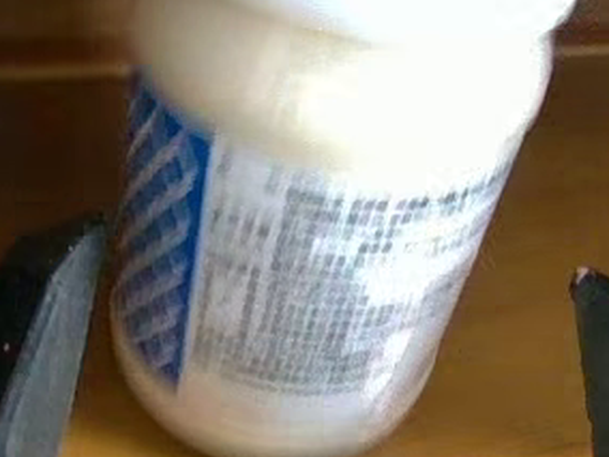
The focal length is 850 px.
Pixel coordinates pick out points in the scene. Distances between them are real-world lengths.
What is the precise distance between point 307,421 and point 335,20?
61mm

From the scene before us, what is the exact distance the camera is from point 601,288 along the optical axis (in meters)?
0.104

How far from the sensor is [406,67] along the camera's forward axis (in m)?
0.096

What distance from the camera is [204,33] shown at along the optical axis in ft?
0.319

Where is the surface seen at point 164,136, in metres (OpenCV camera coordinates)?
(-0.018, -0.012, 0.106)

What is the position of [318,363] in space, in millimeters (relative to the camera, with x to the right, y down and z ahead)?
(2, 19, 118)

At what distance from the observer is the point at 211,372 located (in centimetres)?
12.1

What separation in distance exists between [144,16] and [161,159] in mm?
18

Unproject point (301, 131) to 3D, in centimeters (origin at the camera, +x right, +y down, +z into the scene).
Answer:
(0.0, -1.1, 9.6)

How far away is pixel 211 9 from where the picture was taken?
0.096 meters

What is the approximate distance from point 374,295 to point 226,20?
0.134 feet

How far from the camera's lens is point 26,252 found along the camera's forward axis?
3.65 inches

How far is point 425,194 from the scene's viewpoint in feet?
0.344

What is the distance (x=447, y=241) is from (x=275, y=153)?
2.9 centimetres

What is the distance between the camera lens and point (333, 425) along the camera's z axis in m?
0.127

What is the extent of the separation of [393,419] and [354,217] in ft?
0.150

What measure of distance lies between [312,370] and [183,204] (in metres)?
0.030

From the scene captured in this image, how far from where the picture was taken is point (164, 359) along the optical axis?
0.124 meters
